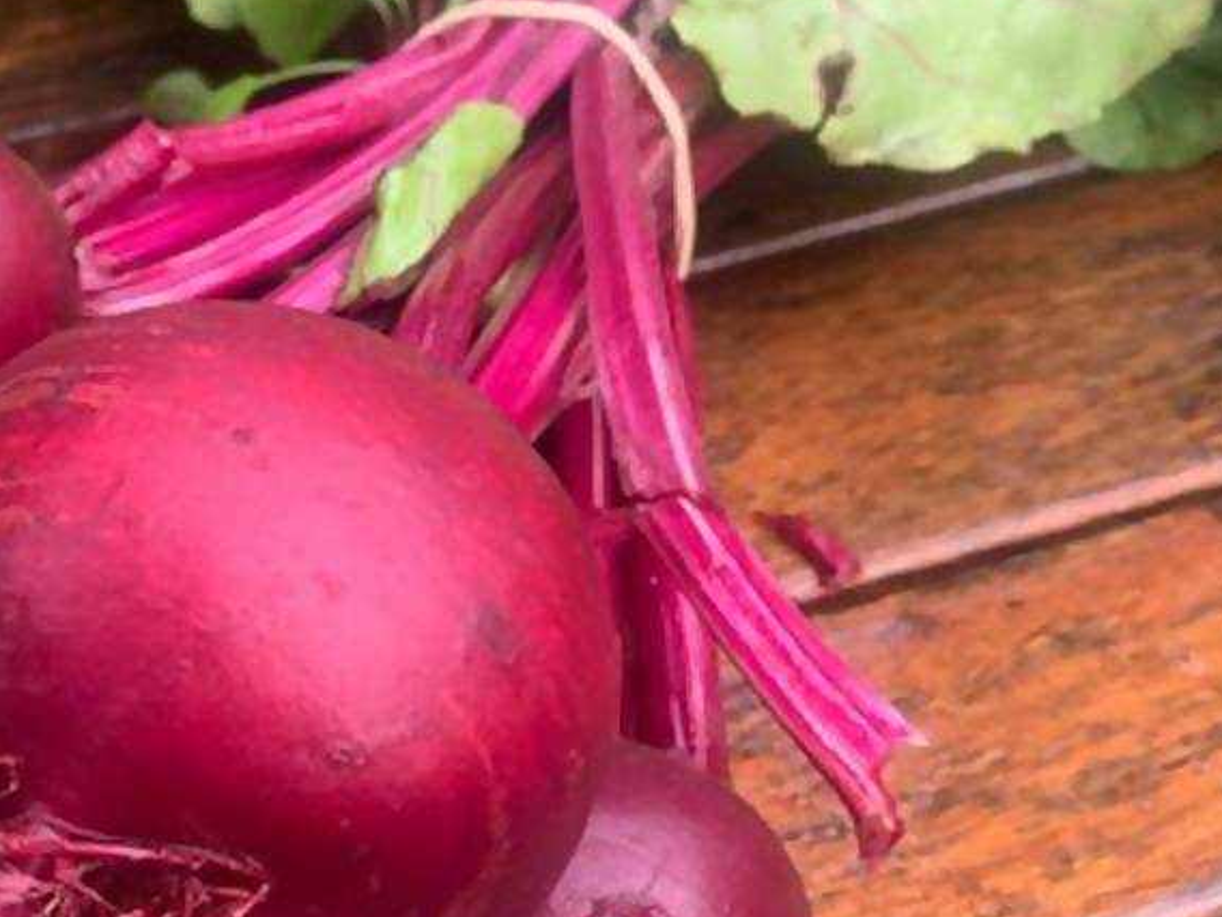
how wide would u say the magenta stem near (629, 289) is
[cm]
=> Around 1.0 cm
Which is farther away in this picture, the white twine near (637, 67) or the round red beetroot near (259, 642)?
=> The white twine
The magenta stem near (629, 289) is how far from the camera? [cm]
=> Around 47.0 cm
